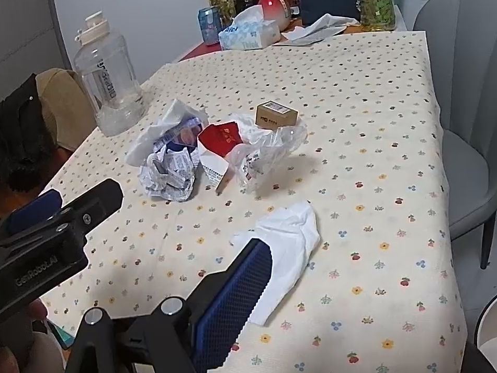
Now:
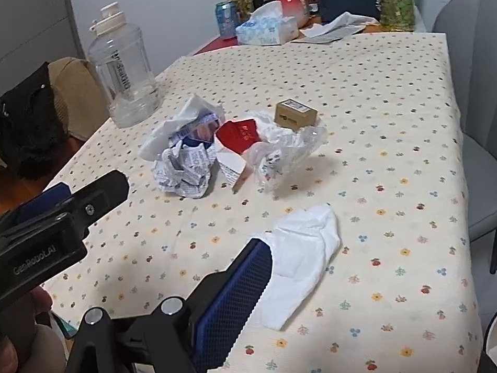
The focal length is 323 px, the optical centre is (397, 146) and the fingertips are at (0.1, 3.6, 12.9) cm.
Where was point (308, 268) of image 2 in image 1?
[289, 264]
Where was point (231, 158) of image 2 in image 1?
[214, 160]
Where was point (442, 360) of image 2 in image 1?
[423, 352]
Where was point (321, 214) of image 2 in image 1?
[301, 211]
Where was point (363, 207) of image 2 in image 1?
[342, 203]
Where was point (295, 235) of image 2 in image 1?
[276, 232]
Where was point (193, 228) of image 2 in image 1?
[179, 230]
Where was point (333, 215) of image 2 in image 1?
[313, 212]
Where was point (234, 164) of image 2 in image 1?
[217, 166]
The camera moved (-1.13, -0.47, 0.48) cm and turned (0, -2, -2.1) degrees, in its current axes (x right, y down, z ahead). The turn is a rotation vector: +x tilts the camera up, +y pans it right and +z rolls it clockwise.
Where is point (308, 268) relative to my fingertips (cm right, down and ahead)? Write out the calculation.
Same point in image 1: (289, 264)
Lens distortion: too large to triangulate
Estimated depth ≈ 23.8 cm
Right of the camera ≈ -7.1 cm
Down from the camera ≈ 9.7 cm
From the fingertips = (right, down, depth) - fingertips = (-7.1, 9.7, 23.8) - (0.1, 3.6, 12.9) = (-7.2, 6.1, 10.9) cm
Between the fingers? no
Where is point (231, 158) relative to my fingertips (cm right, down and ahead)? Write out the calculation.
Same point in image 1: (214, 160)
Lens distortion: too large to triangulate
Estimated depth ≈ 32.1 cm
Right of the camera ≈ -18.2 cm
Down from the camera ≈ 1.2 cm
From the fingertips = (right, down, depth) - fingertips = (-18.2, 1.2, 32.1) - (0.1, 3.6, 12.9) = (-18.3, -2.4, 19.2) cm
Between the fingers? no
